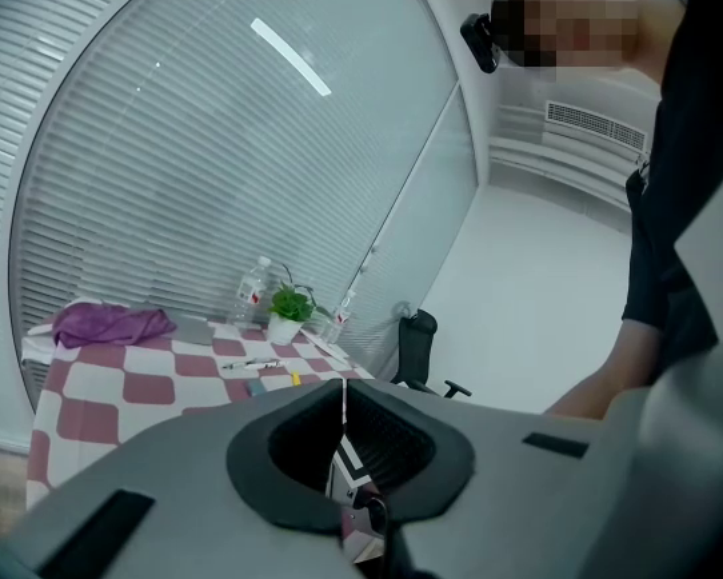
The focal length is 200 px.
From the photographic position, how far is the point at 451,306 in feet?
5.838

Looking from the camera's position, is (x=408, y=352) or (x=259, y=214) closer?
(x=259, y=214)

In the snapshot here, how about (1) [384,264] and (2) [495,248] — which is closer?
(1) [384,264]

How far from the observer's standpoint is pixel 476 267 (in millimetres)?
1743

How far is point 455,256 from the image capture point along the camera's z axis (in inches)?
71.79

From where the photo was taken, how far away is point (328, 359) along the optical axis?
0.662 m

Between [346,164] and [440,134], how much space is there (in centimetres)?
75.3

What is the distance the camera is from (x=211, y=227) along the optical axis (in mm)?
418

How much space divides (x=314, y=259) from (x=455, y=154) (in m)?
1.244

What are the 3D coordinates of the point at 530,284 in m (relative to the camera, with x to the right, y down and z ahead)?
(1.514, -0.028, 1.542)

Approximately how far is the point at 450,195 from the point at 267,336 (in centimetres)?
148.5

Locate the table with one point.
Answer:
[130, 388]

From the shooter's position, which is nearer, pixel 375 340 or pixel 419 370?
pixel 375 340

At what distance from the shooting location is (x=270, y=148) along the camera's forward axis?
0.429 meters

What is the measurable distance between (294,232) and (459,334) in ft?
5.473

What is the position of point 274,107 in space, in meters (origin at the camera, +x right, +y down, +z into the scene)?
(-0.216, -0.472, 0.376)

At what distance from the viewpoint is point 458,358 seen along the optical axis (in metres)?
1.690

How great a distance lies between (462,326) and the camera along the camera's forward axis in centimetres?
172.1
